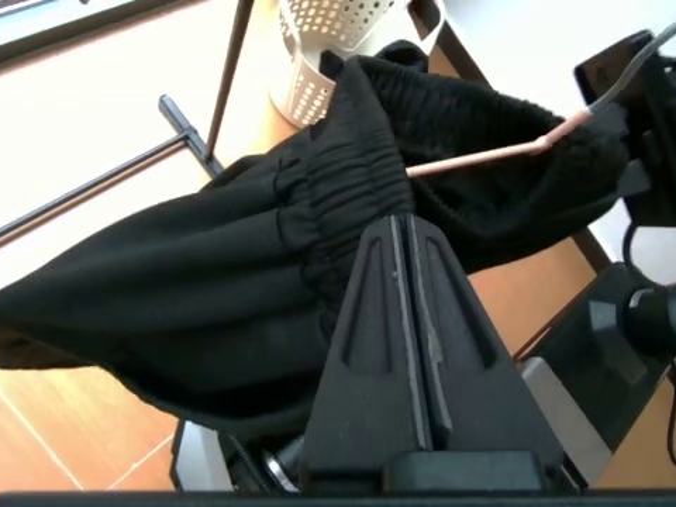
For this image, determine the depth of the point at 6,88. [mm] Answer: about 1148mm
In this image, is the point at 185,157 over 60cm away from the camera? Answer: yes
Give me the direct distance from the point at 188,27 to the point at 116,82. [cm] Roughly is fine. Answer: about 27cm
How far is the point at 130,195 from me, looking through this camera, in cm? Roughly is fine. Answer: about 119cm
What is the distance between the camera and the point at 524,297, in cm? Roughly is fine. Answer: about 158cm
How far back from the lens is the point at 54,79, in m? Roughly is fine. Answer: about 1.19m
